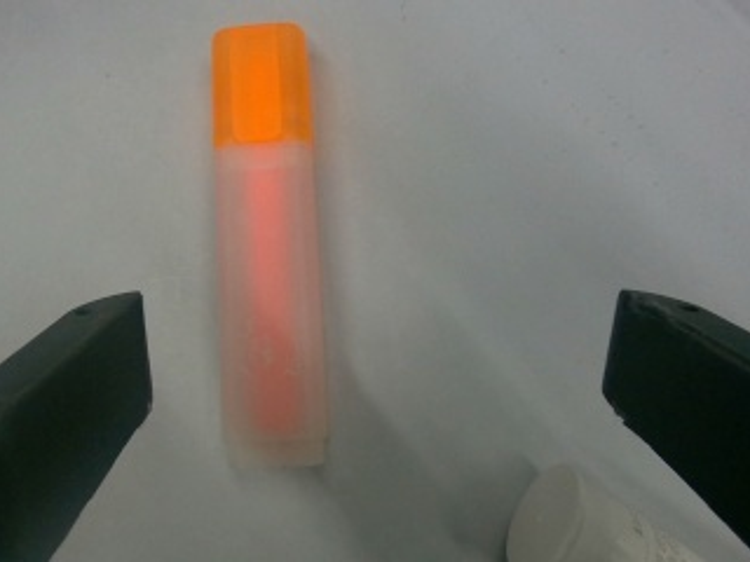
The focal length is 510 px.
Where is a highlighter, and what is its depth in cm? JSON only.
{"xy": [263, 247], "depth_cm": 12.7}
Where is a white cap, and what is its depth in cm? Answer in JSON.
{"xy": [589, 528], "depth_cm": 10.2}
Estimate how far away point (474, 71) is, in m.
0.14
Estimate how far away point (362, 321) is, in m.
0.14
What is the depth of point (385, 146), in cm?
14.3
